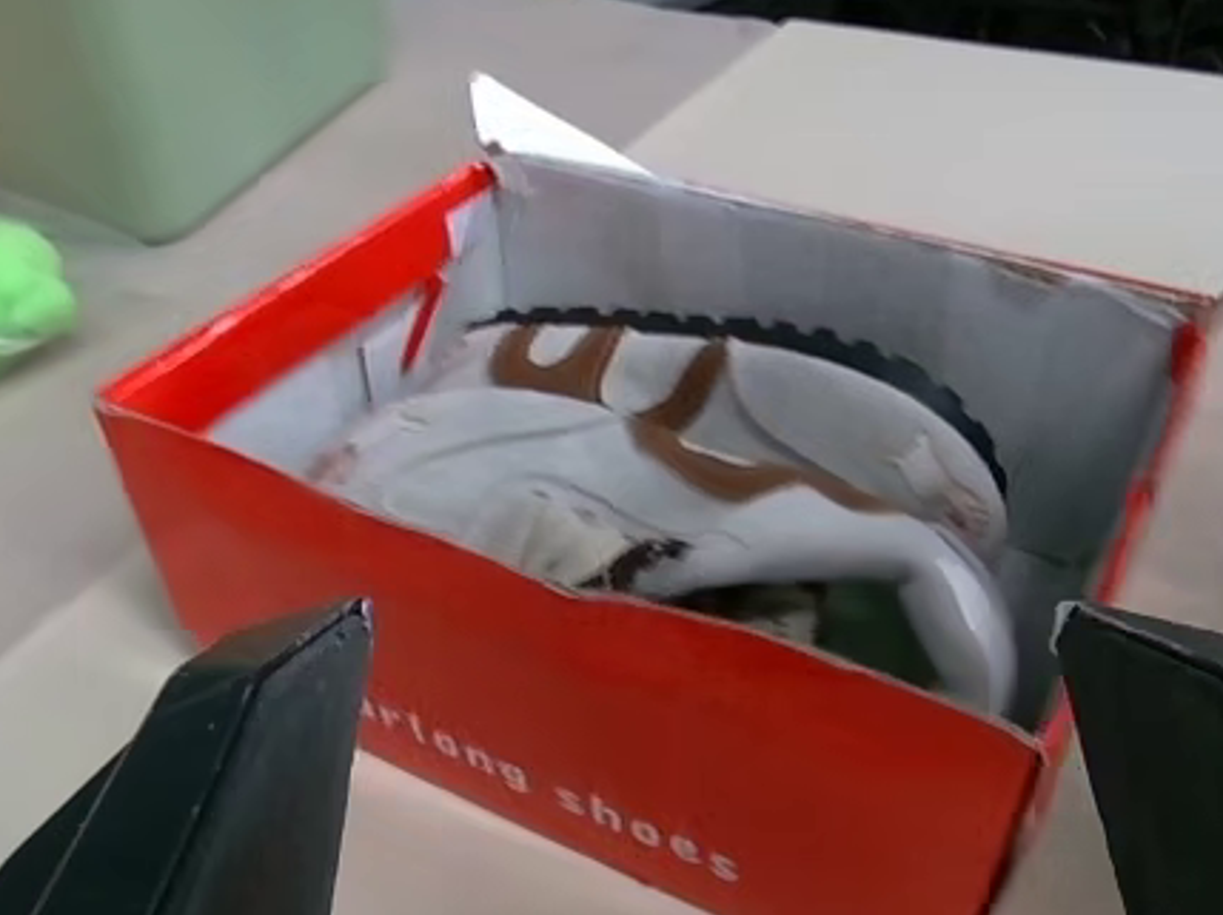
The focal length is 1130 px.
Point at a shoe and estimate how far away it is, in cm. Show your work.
Location: (582, 497)
Edges: (356, 428), (1006, 622)
Span in the image = √((1006 − 356)² + (622 − 428)²) = 678 px
Physical span ≈ 13.7 cm
Depth = focal length × physical span / span in the image = 1130 × 13.7 / 678 = 22.8 cm
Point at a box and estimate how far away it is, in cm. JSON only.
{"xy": [811, 799], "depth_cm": 17.3}
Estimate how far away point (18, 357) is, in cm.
37.4
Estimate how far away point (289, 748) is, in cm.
7.9
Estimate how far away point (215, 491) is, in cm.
20.2
